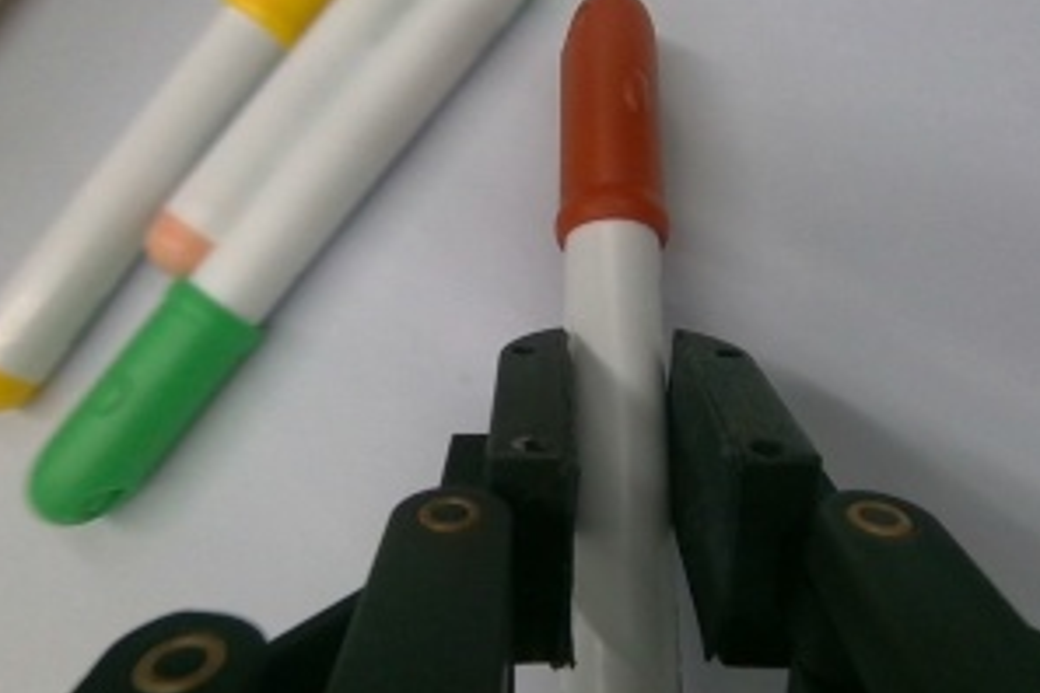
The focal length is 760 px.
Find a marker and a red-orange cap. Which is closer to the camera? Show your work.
Marker: at (15, 344), depth ~ 14.1 cm
Red-orange cap: at (611, 145), depth ~ 10.2 cm
Depths: 10.2 < 14.1
Closer: red-orange cap
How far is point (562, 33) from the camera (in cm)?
14.9
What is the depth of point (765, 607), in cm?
7.3
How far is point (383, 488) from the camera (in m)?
0.13
